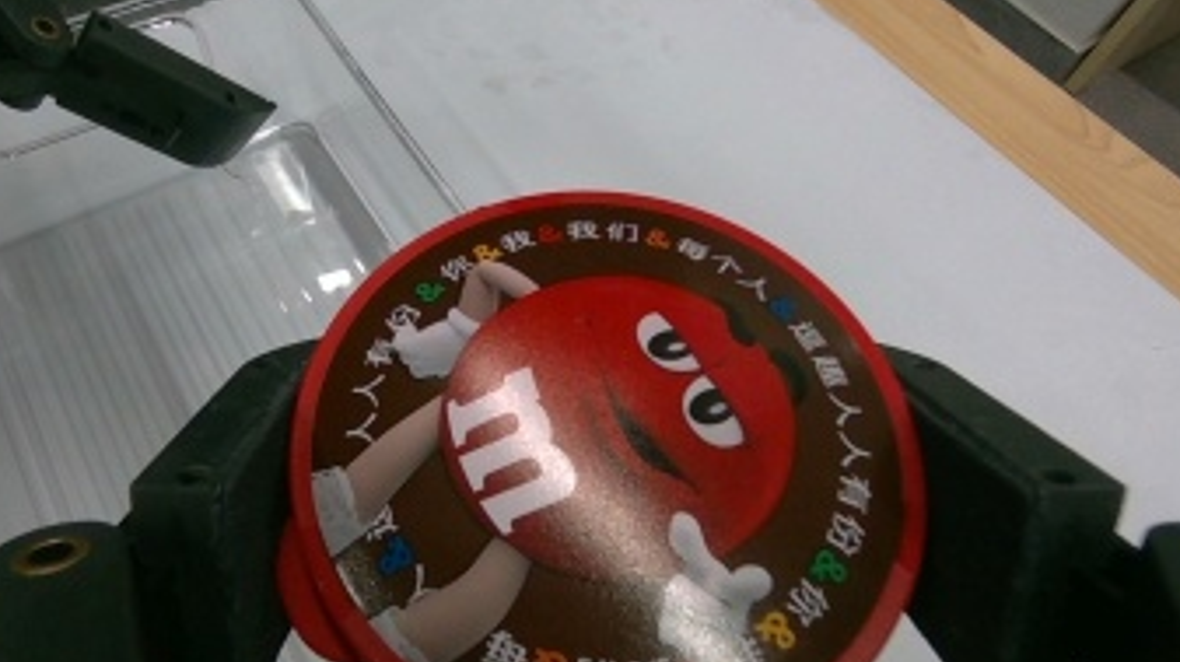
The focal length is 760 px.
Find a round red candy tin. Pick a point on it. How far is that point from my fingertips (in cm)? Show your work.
Where the fingertips would meet: at (580, 383), depth ≈ 11.2 cm
Round red candy tin: at (607, 481), depth ≈ 6.5 cm
Ahead = object depth - fingertip depth = 6.5 - 11.2 = -4.7 cm
Right of the fingertips ≈ -0.1 cm
Down from the fingertips ≈ 0.6 cm
Distance = sqrt(ahead^2 + right^2 + down^2) = sqrt((-4.7)^2 + (-0.1)^2 + 0.6^2) = 4.7 cm
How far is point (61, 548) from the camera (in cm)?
6.1
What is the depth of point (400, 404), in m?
0.068
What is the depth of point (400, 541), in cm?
6.3
